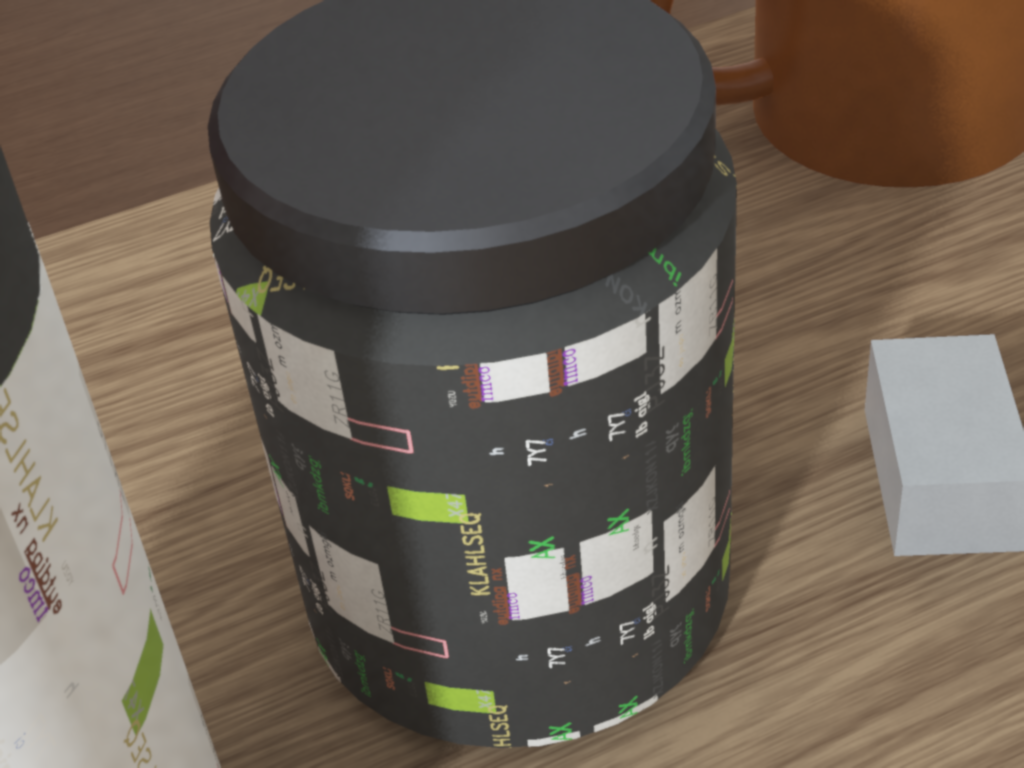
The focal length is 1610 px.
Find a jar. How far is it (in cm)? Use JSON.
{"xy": [488, 349], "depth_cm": 23.1}
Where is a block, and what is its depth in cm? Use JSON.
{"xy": [946, 445], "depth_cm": 32.2}
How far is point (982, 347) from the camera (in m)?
0.342
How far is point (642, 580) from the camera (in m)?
0.275
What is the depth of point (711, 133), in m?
0.243
